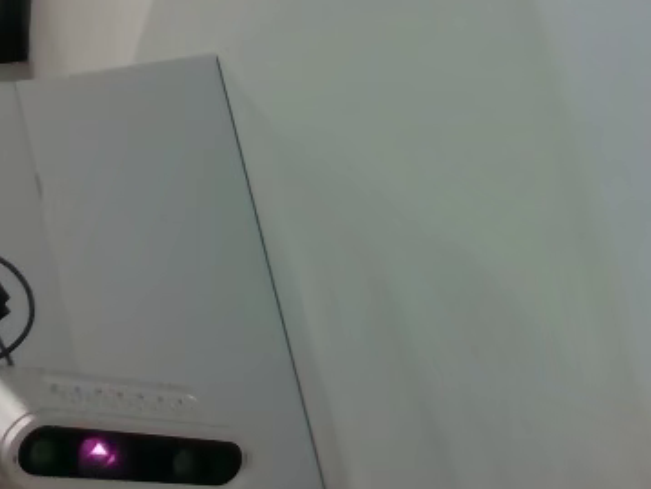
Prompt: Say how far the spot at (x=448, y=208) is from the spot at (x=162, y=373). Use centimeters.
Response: 70

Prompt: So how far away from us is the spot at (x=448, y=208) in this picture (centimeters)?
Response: 111

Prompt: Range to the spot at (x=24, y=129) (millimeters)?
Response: 1703

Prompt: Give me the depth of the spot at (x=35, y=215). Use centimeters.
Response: 168

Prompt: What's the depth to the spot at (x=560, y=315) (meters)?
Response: 0.94

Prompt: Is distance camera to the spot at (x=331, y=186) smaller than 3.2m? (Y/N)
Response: Y.

